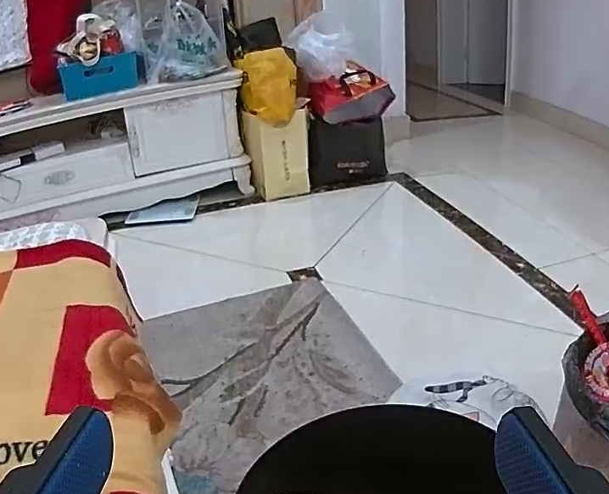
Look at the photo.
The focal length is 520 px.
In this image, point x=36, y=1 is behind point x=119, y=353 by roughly 131 cm.
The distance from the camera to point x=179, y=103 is 179 cm.
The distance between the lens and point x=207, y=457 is 90 cm.
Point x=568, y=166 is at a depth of 225 cm.
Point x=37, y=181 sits 172 cm from the camera.
